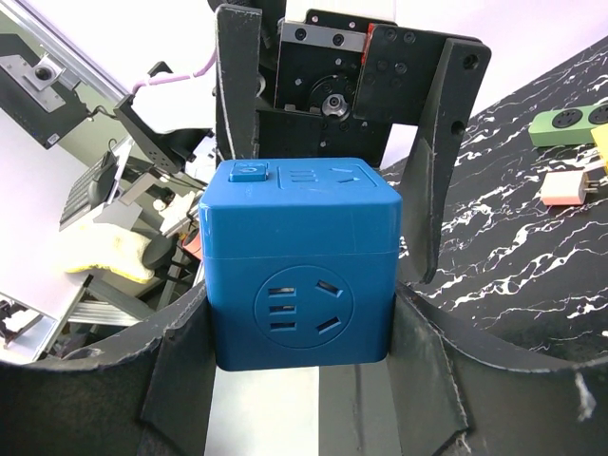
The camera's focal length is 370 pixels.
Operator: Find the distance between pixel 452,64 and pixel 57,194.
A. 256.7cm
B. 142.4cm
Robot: A
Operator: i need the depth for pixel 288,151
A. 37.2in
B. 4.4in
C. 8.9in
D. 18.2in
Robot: C
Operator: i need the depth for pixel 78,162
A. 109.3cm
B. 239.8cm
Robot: B
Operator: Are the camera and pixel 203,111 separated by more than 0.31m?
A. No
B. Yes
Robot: B
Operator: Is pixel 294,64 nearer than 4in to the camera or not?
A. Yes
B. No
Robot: B
